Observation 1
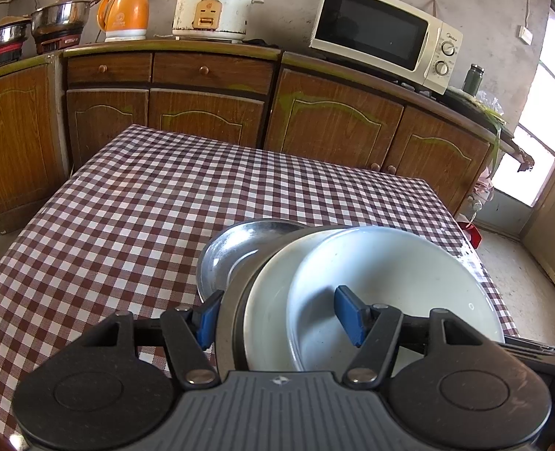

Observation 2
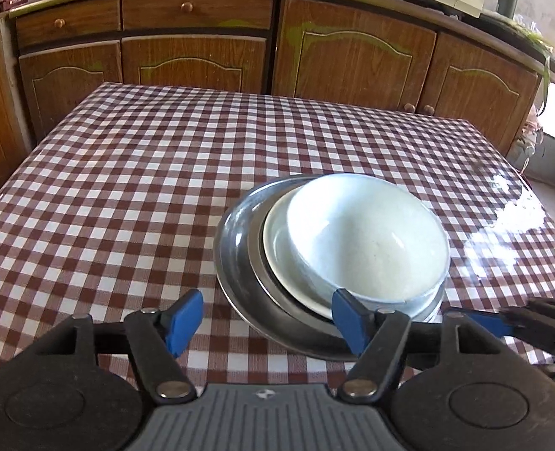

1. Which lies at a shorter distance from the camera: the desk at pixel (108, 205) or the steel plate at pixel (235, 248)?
steel plate
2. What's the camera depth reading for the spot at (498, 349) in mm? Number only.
67
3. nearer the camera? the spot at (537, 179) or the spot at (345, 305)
spot at (345, 305)
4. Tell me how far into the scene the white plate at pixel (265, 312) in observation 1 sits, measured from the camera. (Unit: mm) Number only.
97
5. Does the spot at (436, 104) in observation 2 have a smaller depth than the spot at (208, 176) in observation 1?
no
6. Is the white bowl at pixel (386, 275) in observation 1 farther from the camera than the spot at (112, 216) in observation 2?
no
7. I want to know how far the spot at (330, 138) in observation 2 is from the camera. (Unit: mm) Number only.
465
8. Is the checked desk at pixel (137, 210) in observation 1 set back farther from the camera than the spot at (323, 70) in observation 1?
no
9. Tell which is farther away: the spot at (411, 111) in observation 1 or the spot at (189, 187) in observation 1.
spot at (411, 111) in observation 1
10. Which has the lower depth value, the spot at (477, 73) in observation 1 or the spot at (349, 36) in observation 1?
spot at (349, 36) in observation 1
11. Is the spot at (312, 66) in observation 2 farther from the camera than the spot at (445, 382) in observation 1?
yes
